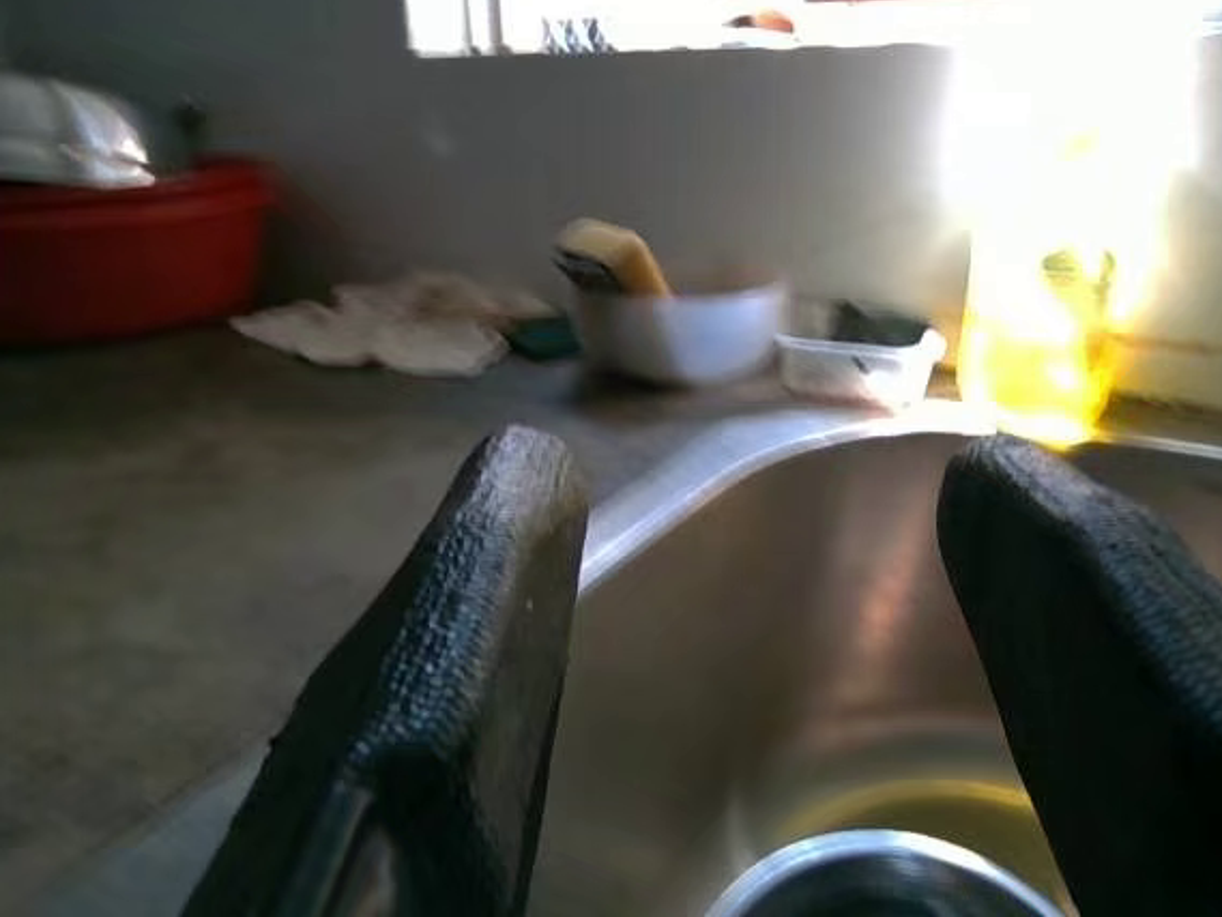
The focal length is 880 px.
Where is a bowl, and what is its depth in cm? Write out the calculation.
Position in the image: (709, 336)
Endpoints: (580, 342), (779, 327)
Apparent size = sqrt((779 - 580)^2 + (342 - 327)^2) = 200 px
Physical size: about 12.0 cm
Distance = focal length * physical size / apparent size = 880 * 12.0 / 200 = 52.8 cm
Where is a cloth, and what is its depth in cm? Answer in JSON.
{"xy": [426, 325], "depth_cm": 63.4}
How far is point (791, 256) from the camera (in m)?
0.572
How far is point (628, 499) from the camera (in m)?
0.369
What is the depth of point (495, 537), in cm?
7.3
